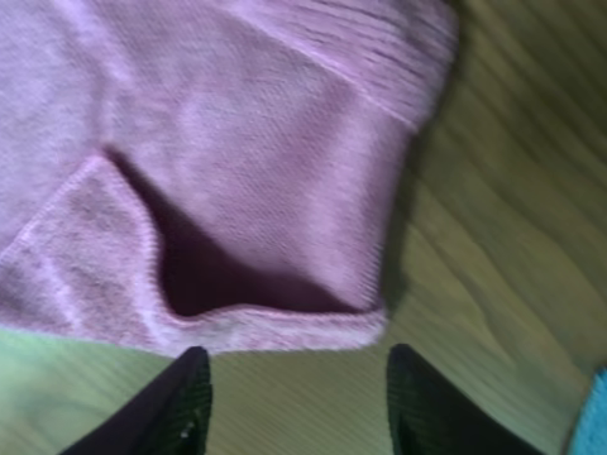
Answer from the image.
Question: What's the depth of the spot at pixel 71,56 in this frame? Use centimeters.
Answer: 15.2 centimetres.

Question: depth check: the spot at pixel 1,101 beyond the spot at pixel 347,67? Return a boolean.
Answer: True

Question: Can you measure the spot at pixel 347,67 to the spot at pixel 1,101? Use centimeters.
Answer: 14.1 centimetres.

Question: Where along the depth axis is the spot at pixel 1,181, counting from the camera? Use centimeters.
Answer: 17.9 centimetres.

